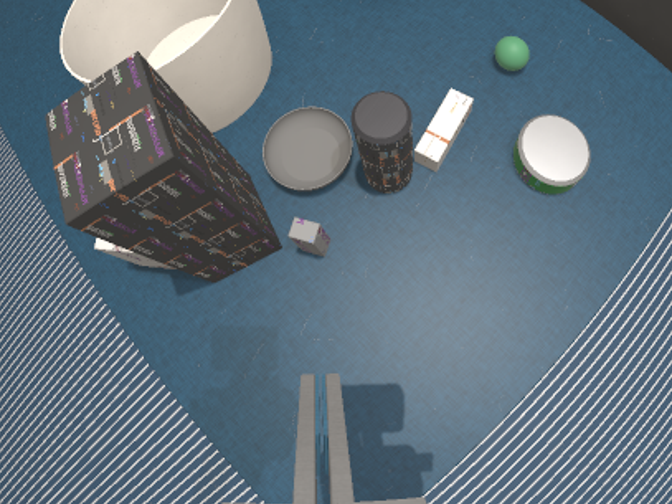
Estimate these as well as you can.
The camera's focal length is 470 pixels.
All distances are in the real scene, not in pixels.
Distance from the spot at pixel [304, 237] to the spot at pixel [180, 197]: 155 mm
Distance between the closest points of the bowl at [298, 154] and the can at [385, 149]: 15 mm
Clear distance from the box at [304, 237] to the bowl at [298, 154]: 42 mm
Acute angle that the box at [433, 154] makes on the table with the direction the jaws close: 56 deg
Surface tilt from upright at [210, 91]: 5 deg
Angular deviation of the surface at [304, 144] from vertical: 90 deg
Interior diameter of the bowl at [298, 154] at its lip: 99 mm
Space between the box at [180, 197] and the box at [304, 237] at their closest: 23 mm
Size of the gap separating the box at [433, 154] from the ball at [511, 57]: 69 mm
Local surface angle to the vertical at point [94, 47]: 4 deg
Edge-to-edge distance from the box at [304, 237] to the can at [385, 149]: 73 mm
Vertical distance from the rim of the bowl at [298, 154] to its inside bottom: 20 mm
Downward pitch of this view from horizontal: 75 deg
